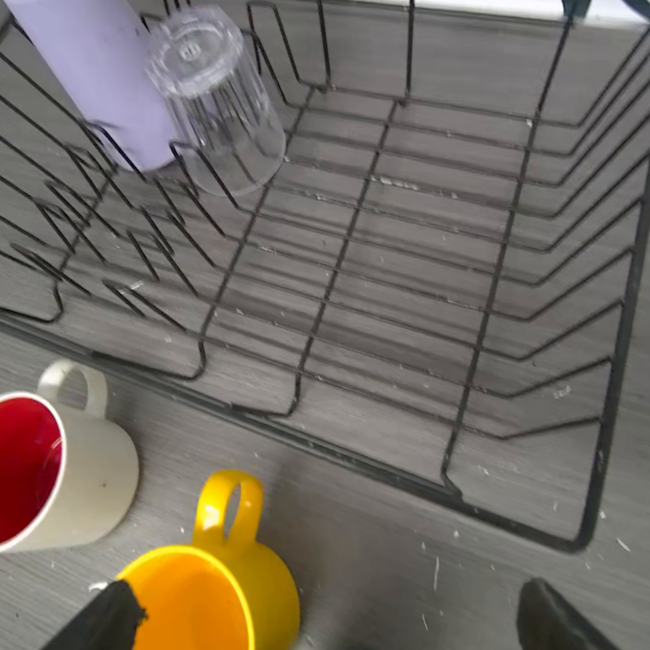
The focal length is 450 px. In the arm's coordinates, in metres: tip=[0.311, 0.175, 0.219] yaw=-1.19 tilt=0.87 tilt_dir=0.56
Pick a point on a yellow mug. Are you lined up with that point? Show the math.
Yellow mug: at (218, 596)
Going straight down, the gripper lands at: (392, 560)
Offset right in the picture ~ -0.109 m
Offset up in the picture ~ -0.019 m
Picture right, in the arm's axes = (cos(yaw), sin(yaw)) = (cos(-1.19), sin(-1.19)) = (0.372, -0.928)
Picture up, in the arm's axes = (-sin(yaw), cos(yaw)) = (0.928, 0.372)
Move = offset right * picture right + offset up * picture up = -0.109 * (0.372, -0.928) + (-0.019) * (0.928, 0.372) = (-0.058, 0.094) m
Goal = tip + move = (0.311, 0.175) + (-0.058, 0.094) = (0.253, 0.269) m
Distance to move = sqrt((-0.058)**2 + 0.094**2) = 0.110 m
Lined up (within 0.02 m)? 0.110 >= 0.02, so no
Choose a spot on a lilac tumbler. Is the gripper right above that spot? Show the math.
Lilac tumbler: at (66, 3)
Going straight down, the gripper lands at: (392, 560)
Offset right in the picture ~ -0.167 m
Offset up in the picture ~ 0.296 m
Picture right, in the arm's axes = (cos(yaw), sin(yaw)) = (cos(-1.19), sin(-1.19)) = (0.372, -0.928)
Picture up, in the arm's axes = (-sin(yaw), cos(yaw)) = (0.928, 0.372)
Move = offset right * picture right + offset up * picture up = -0.167 * (0.372, -0.928) + 0.296 * (0.928, 0.372) = (0.213, 0.265) m
Goal = tip + move = (0.311, 0.175) + (0.213, 0.265) = (0.524, 0.440) m
Distance to move = sqrt(0.213**2 + 0.265**2) = 0.340 m
Lined up (within 0.02 m)? 0.340 >= 0.02, so no
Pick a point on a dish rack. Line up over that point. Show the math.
Dish rack: at (391, 309)
Going straight down, the gripper lands at: (392, 560)
Offset right in the picture ~ 0.009 m
Offset up in the picture ~ 0.159 m
Picture right, in the arm's axes = (cos(yaw), sin(yaw)) = (cos(-1.19), sin(-1.19)) = (0.372, -0.928)
Picture up, in the arm's axes = (-sin(yaw), cos(yaw)) = (0.928, 0.372)
Move = offset right * picture right + offset up * picture up = 0.009 * (0.372, -0.928) + 0.159 * (0.928, 0.372) = (0.151, 0.051) m
Goal = tip + move = (0.311, 0.175) + (0.151, 0.051) = (0.462, 0.226) m
Distance to move = sqrt(0.151**2 + 0.051**2) = 0.159 m
Lined up to begin with (within 0.02 m)? 0.159 >= 0.02, so no
